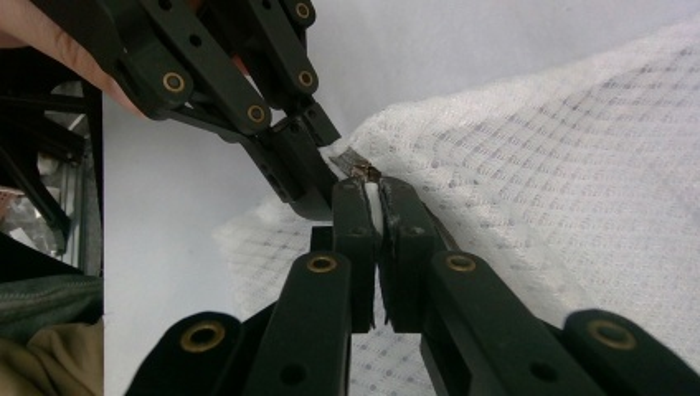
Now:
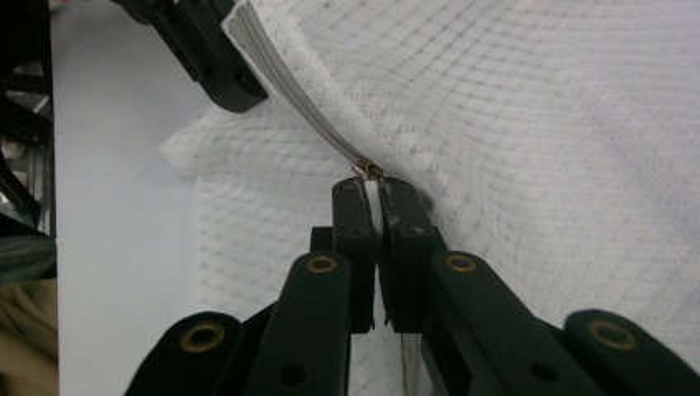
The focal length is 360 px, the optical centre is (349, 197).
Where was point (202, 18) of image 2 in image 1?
moved
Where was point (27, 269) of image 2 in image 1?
[62, 310]
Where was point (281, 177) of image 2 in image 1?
hidden
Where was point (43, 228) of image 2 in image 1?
[72, 243]
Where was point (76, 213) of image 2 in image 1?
[124, 289]
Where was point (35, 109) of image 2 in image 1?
[70, 127]
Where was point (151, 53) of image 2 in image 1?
hidden
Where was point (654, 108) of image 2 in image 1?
out of view
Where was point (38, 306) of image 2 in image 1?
[74, 359]
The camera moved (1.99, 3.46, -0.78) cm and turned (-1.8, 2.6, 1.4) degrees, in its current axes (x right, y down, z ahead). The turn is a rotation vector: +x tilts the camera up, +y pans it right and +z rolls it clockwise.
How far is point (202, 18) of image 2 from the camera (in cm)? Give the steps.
Match in image 1: it moved, so can't triangulate
Estimated depth ~ 12.2 cm
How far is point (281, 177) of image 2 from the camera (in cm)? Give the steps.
Match in image 1: hidden, so can't triangulate
Estimated depth ~ 15.3 cm
